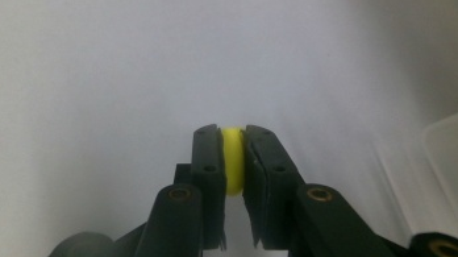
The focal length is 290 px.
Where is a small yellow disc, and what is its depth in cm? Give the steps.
Pixel: (232, 136)
Endpoints: (232, 129), (237, 194)
Apparent span = sqrt((237 - 232)^2 + (194 - 129)^2) = 65 px
True span ≈ 2.3 cm
Distance = focal length * true span / apparent span = 290 * 2.3 / 65 = 10.3 cm
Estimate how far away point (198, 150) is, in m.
0.088
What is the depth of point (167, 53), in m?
0.151
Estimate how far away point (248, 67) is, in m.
0.147
